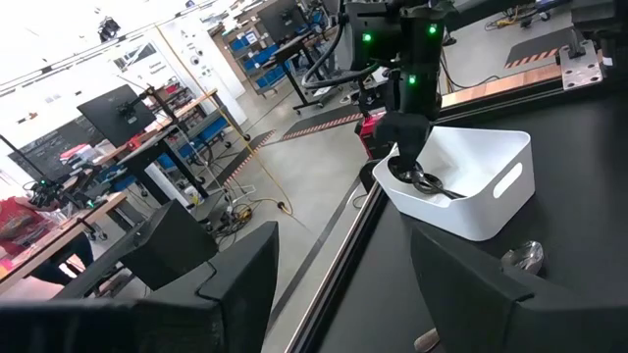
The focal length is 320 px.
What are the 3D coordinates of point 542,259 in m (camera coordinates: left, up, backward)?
(-0.236, -0.084, -0.329)

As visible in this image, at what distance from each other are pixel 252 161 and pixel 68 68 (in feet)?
8.21

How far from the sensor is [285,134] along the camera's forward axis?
437.4 centimetres

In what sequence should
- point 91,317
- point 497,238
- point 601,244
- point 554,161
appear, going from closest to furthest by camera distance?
point 91,317
point 601,244
point 497,238
point 554,161

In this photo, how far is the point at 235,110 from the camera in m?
5.46

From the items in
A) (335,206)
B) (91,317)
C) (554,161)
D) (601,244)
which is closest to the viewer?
(91,317)

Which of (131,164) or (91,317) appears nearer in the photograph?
(91,317)

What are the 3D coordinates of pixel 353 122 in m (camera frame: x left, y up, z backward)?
(-0.403, 0.625, -3.466)

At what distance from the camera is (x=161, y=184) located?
3.35 m

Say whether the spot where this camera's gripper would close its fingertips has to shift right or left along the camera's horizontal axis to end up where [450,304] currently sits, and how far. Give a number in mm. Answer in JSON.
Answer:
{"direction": "right", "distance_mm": 24}

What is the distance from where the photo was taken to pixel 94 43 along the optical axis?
13.420 ft

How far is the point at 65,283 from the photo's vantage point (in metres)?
3.00

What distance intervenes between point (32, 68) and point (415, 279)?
16.098 feet

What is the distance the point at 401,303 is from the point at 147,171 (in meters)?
3.48

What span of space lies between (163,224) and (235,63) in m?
4.02

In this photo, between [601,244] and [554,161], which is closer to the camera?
[601,244]

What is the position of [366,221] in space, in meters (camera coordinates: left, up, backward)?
(-0.084, -0.070, -0.538)

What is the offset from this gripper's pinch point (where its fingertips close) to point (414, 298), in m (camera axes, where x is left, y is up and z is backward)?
(-0.108, -0.125, -0.273)

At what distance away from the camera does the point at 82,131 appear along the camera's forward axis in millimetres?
3681

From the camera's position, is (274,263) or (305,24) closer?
(274,263)

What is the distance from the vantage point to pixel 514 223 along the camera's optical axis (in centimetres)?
39.6

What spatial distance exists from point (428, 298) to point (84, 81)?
16.492 feet

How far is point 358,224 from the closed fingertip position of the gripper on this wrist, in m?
0.44

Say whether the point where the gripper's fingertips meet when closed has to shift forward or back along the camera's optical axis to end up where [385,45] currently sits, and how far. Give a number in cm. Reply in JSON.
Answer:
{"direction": "forward", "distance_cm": 25.7}

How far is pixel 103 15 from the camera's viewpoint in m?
4.16

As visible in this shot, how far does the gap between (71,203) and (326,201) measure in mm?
2144

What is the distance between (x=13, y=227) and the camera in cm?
267.8
